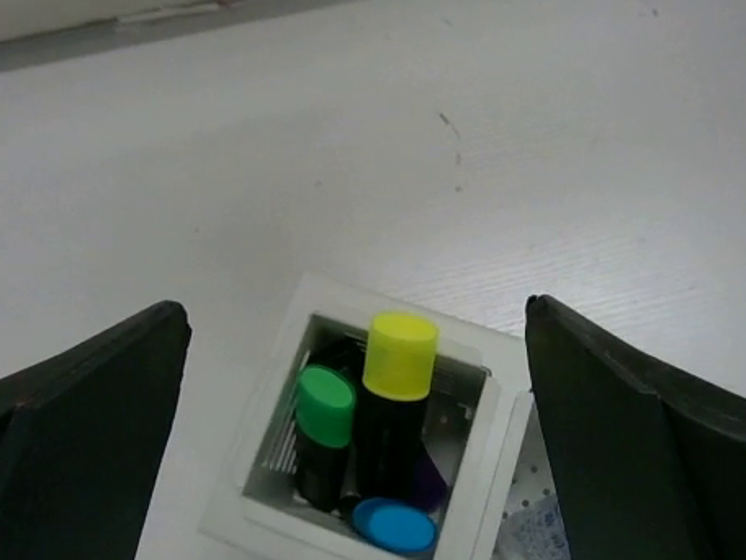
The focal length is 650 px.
Prompt: From end to end, how long is the blue cap at x=393, y=526, in centimeters?
Response: approximately 2.9 cm

Prompt: Jaw opening for the blue cap at x=393, y=526, in centimeters?
Response: approximately 1.6 cm

Prompt: Planning a pinch grasp on the yellow cap at x=401, y=352: how wide is it, in centimeters?
Response: approximately 2.6 cm

Prompt: Estimate depth: the green cap at x=326, y=408. In centimeters, please.
Response: approximately 24.7 cm

